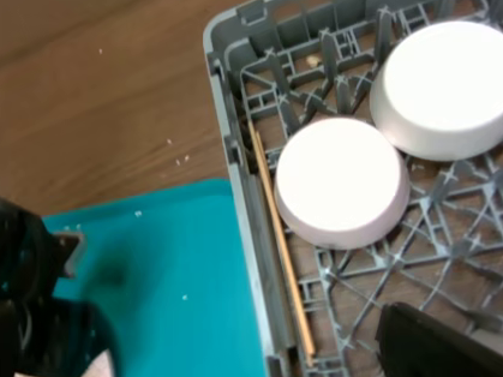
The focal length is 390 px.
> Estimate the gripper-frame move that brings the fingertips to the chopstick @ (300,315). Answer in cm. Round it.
right by 9cm / down by 20cm / forward by 21cm
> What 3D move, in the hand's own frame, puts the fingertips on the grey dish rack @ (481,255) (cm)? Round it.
right by 24cm / down by 13cm / forward by 21cm
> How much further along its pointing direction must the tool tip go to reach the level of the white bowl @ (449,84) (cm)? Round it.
24cm
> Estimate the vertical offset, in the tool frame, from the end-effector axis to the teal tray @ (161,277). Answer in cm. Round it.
down by 22cm
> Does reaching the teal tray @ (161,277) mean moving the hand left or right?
left
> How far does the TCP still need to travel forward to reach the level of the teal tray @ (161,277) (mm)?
294mm
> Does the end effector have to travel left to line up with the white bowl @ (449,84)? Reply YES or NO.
NO
